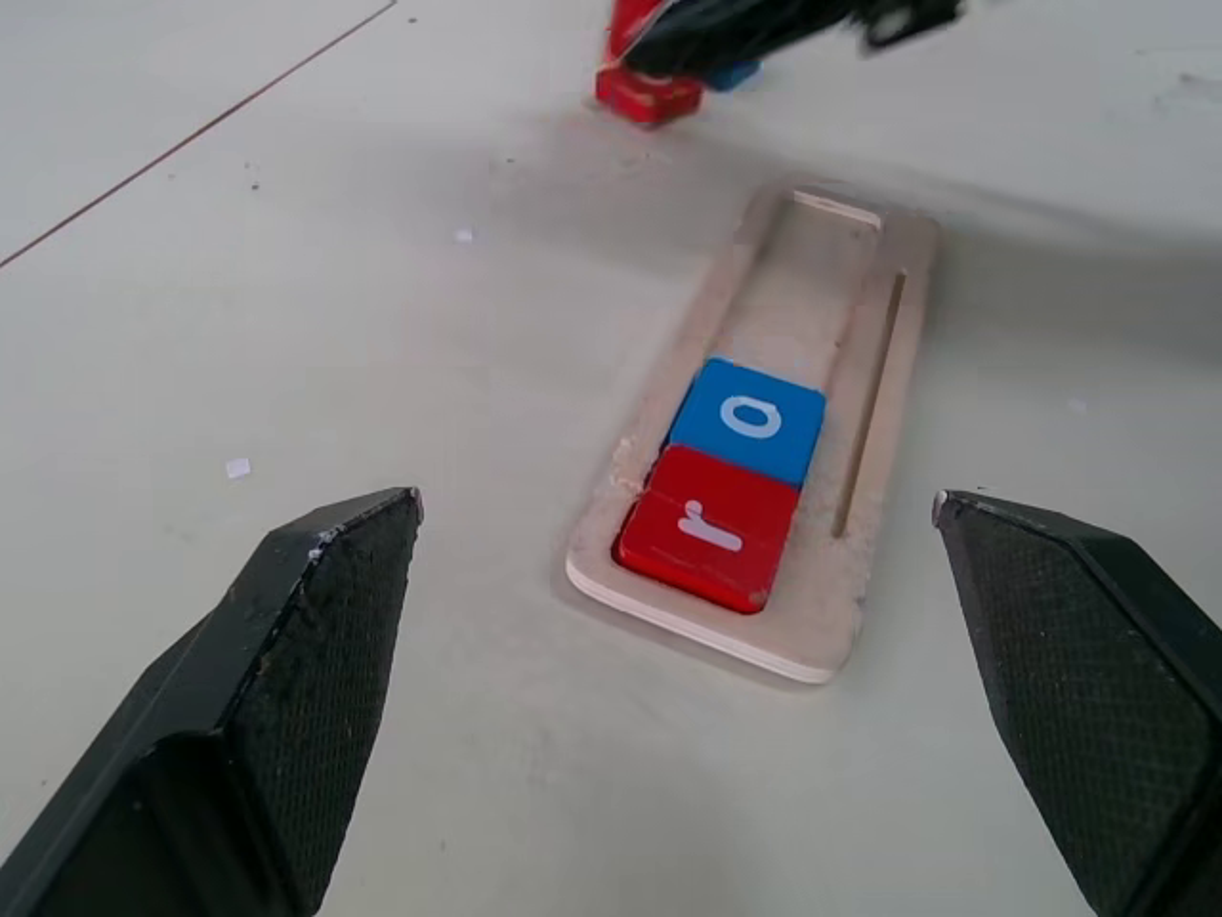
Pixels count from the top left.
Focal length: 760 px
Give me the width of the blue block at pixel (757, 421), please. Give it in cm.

3.2 centimeters

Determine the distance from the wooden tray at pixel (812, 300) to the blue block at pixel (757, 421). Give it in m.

0.060 meters

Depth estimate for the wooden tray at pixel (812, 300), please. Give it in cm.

21.6 centimeters

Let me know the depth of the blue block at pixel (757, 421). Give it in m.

0.175 meters

